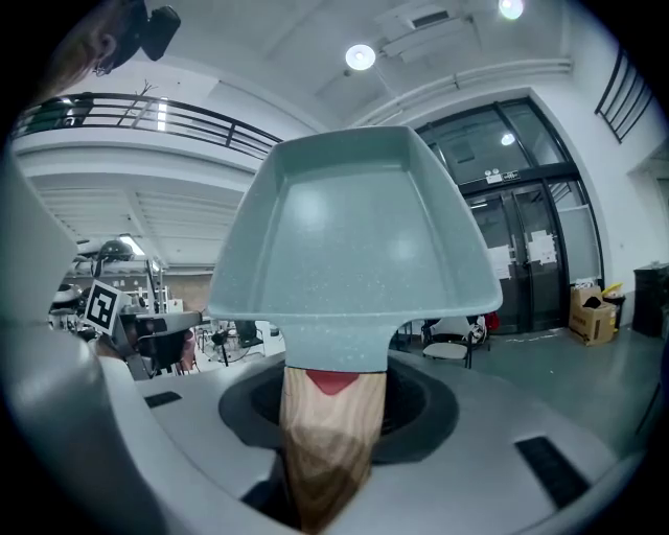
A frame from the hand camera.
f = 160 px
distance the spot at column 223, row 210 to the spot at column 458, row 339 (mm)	4581
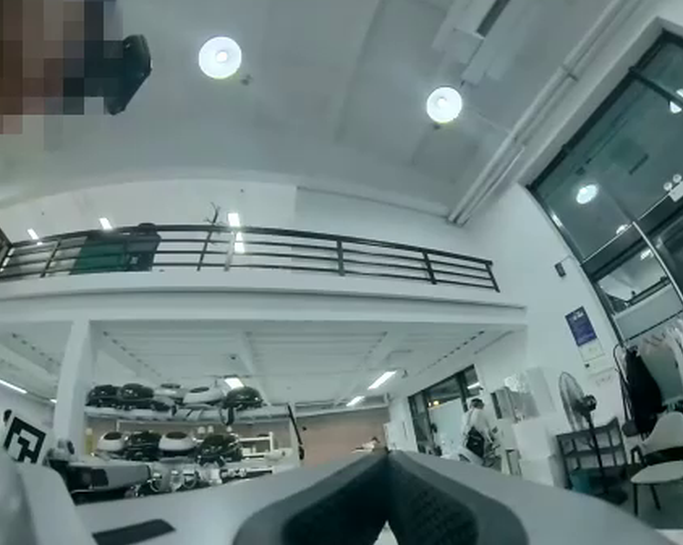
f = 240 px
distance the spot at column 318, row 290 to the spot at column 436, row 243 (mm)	2678
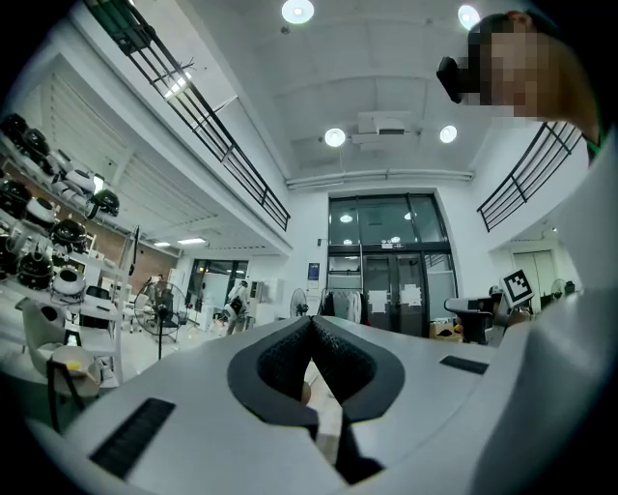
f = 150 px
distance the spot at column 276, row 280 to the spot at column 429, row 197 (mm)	5990
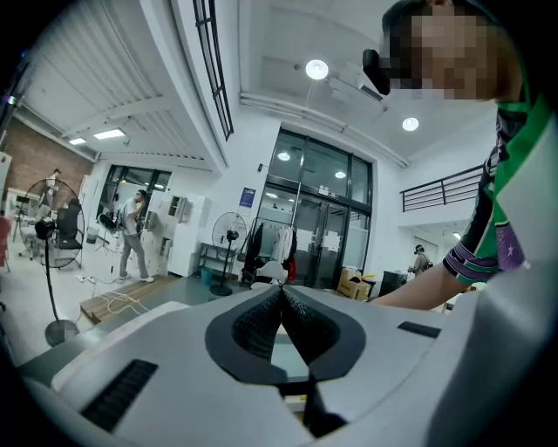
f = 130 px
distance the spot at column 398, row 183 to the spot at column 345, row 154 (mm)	2683
